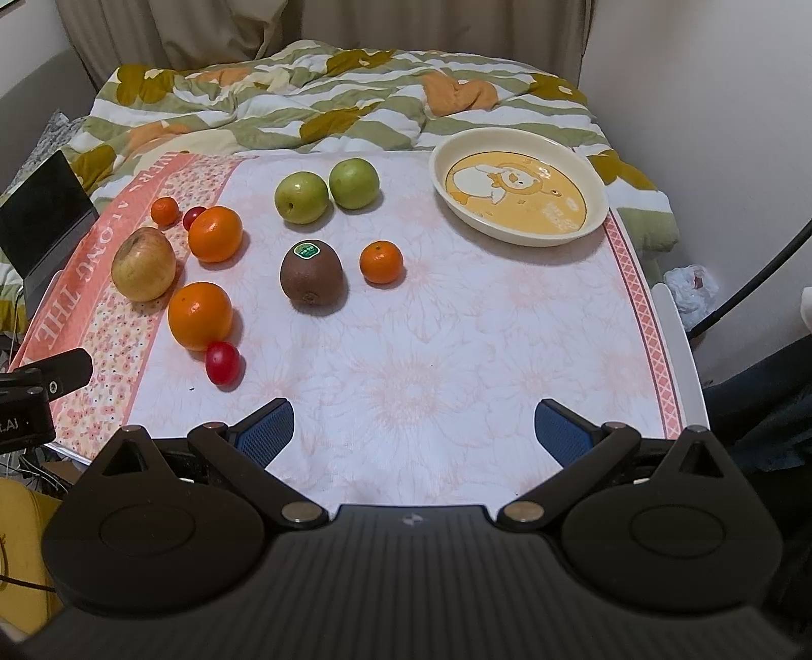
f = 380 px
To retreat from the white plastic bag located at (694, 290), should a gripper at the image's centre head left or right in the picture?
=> Left.
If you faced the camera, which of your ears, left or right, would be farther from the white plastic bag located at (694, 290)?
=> Right.
